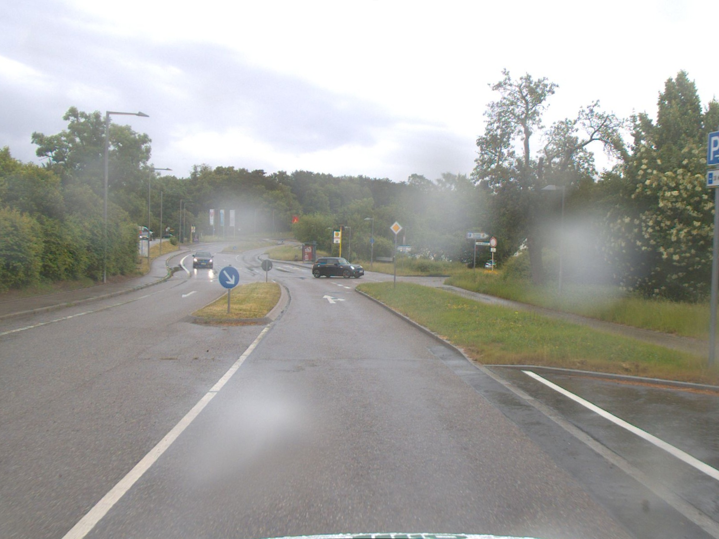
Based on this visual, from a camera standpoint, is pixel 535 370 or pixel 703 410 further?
pixel 535 370

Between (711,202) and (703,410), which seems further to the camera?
(711,202)

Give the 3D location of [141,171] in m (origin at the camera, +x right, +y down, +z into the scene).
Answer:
(-20.42, -8.76, 68.47)

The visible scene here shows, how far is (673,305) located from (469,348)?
8897 mm

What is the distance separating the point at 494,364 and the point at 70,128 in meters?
59.5

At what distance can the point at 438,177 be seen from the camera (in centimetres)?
4490

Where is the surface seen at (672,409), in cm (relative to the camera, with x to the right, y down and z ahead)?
(347, 148, 798)

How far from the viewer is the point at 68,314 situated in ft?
71.8

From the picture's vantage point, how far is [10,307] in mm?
22846

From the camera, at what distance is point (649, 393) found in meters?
9.72

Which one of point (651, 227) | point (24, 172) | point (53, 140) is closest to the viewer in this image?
point (651, 227)

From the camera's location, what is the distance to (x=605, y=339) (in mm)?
12423

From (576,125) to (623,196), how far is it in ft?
30.6

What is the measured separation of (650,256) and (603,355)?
13.0m

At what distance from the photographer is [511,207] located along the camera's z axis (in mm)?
29245

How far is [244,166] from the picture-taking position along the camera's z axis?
19384 millimetres

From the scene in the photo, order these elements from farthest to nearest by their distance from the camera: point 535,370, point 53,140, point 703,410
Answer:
point 53,140 > point 535,370 > point 703,410

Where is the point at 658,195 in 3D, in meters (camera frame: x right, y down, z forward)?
(8.83, -2.09, 21.29)

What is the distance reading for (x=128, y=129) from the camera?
6657 cm

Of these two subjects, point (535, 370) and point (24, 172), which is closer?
point (535, 370)

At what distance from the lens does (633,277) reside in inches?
914

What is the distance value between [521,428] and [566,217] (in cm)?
2375

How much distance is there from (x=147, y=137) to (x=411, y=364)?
54.3 meters
